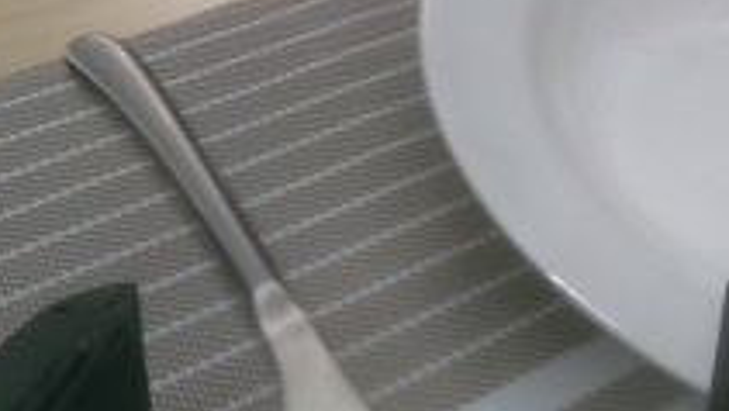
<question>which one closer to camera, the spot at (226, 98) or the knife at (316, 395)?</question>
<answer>knife at (316, 395)</answer>
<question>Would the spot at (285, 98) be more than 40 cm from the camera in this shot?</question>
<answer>nope</answer>
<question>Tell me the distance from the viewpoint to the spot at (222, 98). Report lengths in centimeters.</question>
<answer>22.2</answer>
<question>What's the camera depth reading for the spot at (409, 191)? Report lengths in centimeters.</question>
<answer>20.7</answer>
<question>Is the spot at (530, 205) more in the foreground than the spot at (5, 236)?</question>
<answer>yep</answer>
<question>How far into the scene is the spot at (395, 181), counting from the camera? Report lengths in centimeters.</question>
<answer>20.9</answer>
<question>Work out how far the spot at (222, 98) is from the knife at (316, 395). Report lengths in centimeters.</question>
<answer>9.7</answer>
